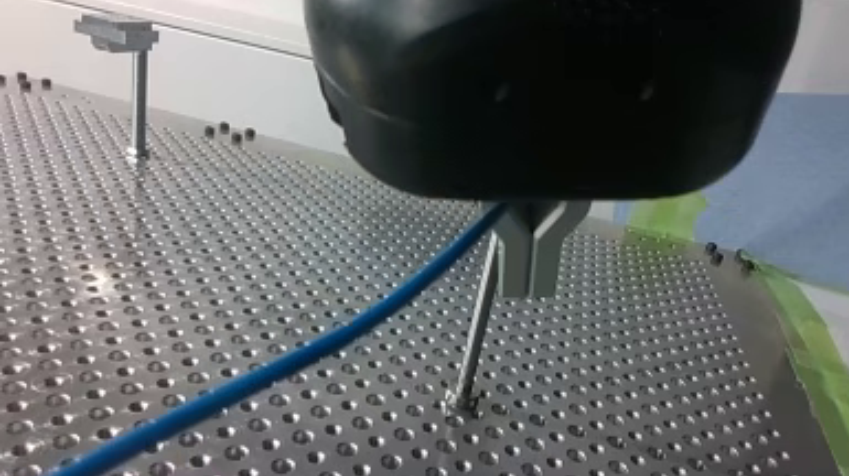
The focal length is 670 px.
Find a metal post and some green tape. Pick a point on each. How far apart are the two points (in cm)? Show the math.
Metal post: at (461, 399), depth ≈ 33.3 cm
Green tape: at (667, 217), depth ≈ 70.6 cm
Offset in the image plane ≈ 23.8 cm
Depth offset = 70.6 − 33.3 = 37.3 cm
Straight-line distance = √(offset in the image plane² + depth offset²) = √(23.8² + 37.3²) = 44.2 cm
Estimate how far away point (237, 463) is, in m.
0.268
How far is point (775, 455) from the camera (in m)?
0.354
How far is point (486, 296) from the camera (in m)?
0.318
